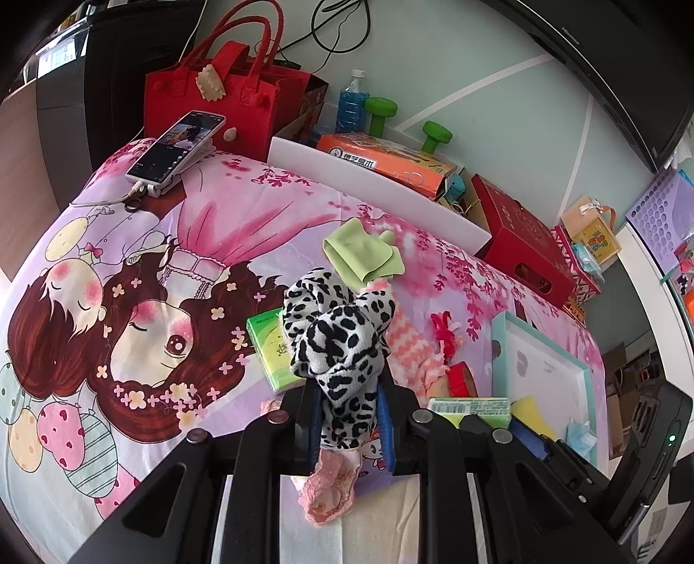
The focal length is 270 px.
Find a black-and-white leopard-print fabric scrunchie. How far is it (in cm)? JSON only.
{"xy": [333, 329], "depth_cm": 9.5}
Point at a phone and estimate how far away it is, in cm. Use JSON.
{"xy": [169, 153], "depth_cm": 25.5}
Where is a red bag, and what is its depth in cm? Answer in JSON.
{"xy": [256, 94], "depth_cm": 28.8}
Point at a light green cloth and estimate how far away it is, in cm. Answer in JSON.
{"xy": [362, 257], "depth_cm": 28.1}
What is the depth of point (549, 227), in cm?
65.4
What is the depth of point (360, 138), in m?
0.460
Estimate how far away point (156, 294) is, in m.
0.197
